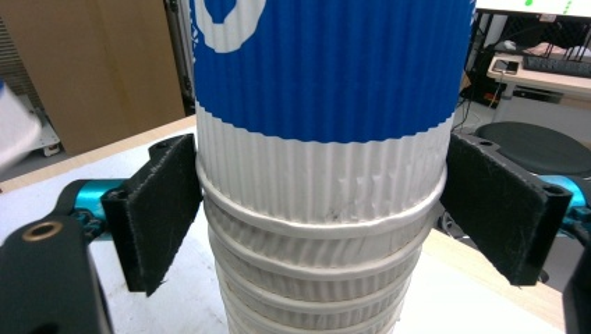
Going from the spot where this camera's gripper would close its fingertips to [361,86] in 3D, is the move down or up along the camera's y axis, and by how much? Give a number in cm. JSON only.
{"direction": "up", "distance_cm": 2.0}

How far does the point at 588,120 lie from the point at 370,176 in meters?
1.85

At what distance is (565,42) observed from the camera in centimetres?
130.9

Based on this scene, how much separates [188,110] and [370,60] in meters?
2.36

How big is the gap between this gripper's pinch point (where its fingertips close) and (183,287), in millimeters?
322

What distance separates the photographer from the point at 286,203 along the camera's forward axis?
0.06 meters

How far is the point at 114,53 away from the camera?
1701 millimetres

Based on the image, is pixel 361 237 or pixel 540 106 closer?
pixel 361 237

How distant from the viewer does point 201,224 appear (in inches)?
17.75

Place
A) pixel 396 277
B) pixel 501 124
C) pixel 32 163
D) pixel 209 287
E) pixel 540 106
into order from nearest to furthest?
pixel 396 277 < pixel 209 287 < pixel 501 124 < pixel 540 106 < pixel 32 163

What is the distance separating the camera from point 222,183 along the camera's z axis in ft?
0.23

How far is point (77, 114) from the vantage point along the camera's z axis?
171.8 cm

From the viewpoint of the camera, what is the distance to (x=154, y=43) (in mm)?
1834

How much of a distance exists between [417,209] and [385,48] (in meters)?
0.04

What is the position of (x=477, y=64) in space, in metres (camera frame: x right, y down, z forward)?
(1.501, -0.841, 2.480)

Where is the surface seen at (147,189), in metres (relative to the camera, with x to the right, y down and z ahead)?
(-0.035, 0.006, 0.071)

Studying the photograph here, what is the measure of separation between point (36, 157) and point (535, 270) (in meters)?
2.39

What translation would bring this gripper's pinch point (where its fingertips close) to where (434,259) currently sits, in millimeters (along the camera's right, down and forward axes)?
(176, 118, 290)

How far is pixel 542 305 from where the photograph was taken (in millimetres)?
351

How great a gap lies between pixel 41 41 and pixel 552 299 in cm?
205.9

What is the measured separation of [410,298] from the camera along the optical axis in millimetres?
355

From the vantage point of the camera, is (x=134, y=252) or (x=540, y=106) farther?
(x=540, y=106)

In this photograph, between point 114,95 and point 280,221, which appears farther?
point 114,95

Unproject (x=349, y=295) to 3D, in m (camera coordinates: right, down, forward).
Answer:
(0.014, 0.033, 0.077)

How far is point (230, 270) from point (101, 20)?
198.6cm

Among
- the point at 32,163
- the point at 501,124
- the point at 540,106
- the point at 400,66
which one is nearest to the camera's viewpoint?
the point at 400,66

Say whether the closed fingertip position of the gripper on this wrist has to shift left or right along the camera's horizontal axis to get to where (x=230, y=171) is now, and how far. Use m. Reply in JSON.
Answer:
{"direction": "left", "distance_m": 0.023}
